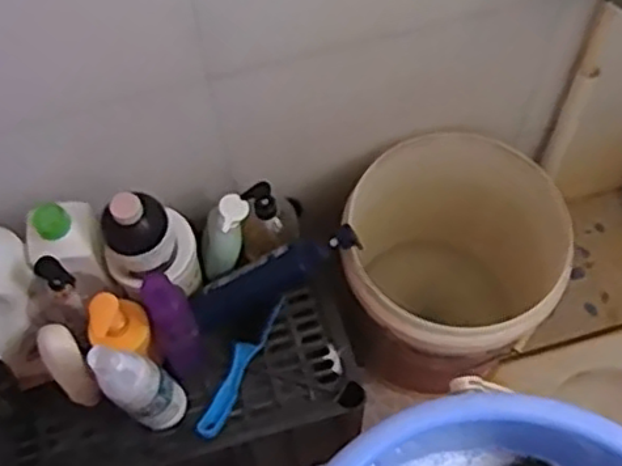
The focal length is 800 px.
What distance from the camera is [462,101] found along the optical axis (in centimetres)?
109.3

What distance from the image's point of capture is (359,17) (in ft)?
3.015

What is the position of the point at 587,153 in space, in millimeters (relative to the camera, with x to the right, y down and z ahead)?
(463, -133, 1344)

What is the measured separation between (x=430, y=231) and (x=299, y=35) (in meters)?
0.469

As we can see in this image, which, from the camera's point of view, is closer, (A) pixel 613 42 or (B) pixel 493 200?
(A) pixel 613 42

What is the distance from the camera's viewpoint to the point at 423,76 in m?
1.040

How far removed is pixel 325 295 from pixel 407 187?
0.206 m

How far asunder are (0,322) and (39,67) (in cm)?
31.1

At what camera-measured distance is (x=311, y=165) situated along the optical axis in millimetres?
1127

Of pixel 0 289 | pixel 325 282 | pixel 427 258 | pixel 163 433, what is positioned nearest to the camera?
pixel 0 289

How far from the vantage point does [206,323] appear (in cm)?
107.6

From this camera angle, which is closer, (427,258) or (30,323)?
(30,323)

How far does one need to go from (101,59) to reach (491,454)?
0.594 meters

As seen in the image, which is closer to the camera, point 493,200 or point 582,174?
point 493,200

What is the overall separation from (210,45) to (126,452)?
0.527 meters

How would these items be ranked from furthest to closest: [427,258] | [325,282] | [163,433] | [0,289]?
1. [427,258]
2. [325,282]
3. [163,433]
4. [0,289]

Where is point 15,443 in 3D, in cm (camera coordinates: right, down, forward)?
(-38.7, 27.5, 103.7)

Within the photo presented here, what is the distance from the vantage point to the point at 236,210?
3.271 ft

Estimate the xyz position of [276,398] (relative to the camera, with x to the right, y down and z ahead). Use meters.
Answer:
(-0.047, 0.227, 1.091)

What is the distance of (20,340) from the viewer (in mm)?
996

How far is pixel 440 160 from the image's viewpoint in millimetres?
1171

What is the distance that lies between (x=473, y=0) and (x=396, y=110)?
187 mm

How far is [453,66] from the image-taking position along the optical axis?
1.034 meters
